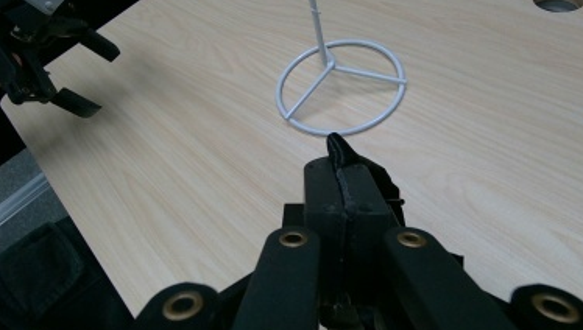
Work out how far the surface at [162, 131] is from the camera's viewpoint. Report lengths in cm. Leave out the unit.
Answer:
38.8
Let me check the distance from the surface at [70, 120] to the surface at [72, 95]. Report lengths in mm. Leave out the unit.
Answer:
117
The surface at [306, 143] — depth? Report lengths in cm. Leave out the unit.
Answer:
32.6
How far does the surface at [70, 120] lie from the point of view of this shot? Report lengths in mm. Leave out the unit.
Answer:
441
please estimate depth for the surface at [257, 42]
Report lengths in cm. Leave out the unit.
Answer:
43.4
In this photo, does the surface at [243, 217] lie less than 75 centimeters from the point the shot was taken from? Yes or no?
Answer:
yes
